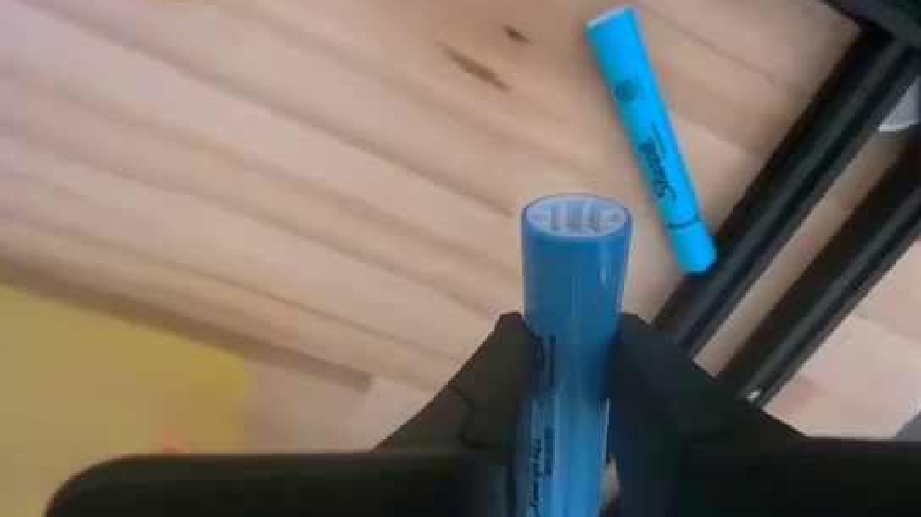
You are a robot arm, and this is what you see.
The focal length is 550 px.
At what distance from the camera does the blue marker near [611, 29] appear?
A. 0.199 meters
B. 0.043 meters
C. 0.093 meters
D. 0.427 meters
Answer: A. 0.199 meters
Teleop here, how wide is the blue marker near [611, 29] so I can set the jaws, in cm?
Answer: 1.6 centimeters
